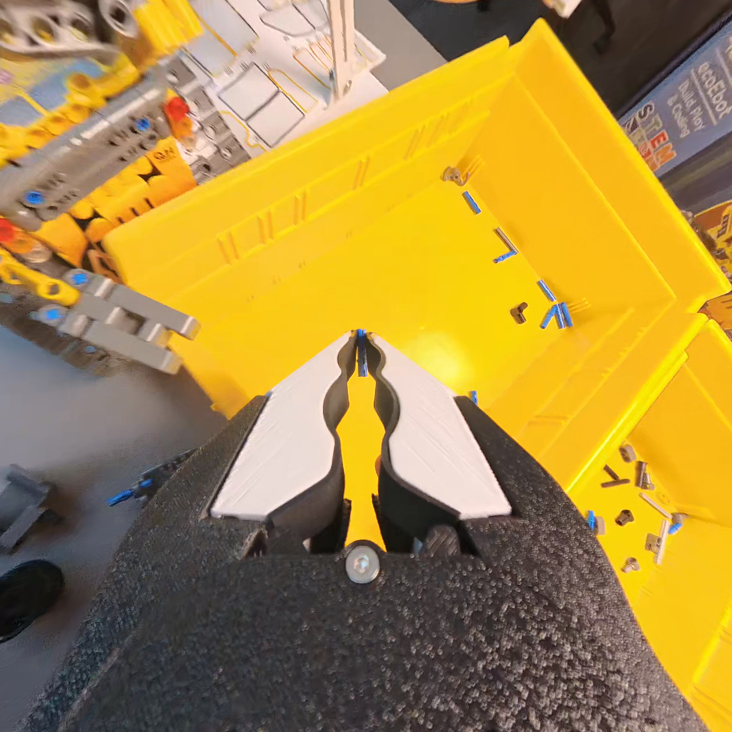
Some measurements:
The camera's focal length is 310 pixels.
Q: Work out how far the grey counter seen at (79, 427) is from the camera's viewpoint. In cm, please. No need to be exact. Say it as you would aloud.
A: nineteen centimetres
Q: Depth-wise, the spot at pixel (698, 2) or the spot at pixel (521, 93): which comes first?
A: the spot at pixel (521, 93)
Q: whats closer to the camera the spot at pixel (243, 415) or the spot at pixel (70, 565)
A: the spot at pixel (243, 415)
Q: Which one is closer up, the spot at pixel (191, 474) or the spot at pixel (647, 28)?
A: the spot at pixel (191, 474)
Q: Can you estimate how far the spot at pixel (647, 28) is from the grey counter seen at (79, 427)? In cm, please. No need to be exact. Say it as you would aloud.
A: two hundred seventy-three centimetres
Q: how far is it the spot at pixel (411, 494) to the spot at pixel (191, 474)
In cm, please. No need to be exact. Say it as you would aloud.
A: five centimetres
